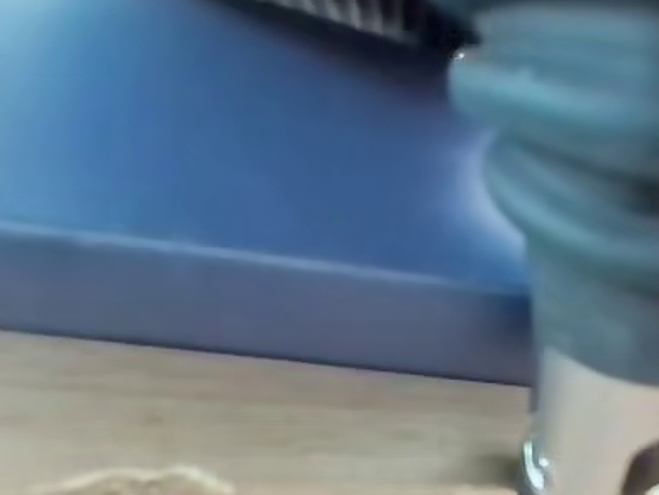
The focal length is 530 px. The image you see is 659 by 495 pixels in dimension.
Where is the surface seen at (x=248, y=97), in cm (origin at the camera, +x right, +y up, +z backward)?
(-1.3, 2.4, -9.1)

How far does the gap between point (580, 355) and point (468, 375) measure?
0.093ft

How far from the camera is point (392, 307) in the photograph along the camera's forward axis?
8.1cm

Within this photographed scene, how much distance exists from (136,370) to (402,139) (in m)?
0.059

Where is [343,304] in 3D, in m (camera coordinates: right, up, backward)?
(0.002, -0.009, -0.080)

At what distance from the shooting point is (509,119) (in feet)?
0.212

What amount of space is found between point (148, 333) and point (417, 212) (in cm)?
4.6

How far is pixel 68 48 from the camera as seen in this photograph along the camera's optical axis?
3.42 inches

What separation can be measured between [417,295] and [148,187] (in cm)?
4.2

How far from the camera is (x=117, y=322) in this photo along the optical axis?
0.078m

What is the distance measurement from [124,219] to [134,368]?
2.5 cm

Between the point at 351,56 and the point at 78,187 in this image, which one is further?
the point at 351,56

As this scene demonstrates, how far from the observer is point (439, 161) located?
95mm

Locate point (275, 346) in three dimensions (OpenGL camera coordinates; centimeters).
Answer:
(-0.9, -1.6, -8.4)

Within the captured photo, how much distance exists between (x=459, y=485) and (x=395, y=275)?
3.8cm

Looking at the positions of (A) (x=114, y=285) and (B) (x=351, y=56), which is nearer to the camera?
(A) (x=114, y=285)

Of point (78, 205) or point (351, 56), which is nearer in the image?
point (78, 205)

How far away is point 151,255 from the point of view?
71 mm

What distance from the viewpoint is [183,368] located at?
0.083 meters

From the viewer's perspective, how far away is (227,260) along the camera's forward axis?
73 mm

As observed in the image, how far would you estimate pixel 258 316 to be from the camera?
0.080 meters
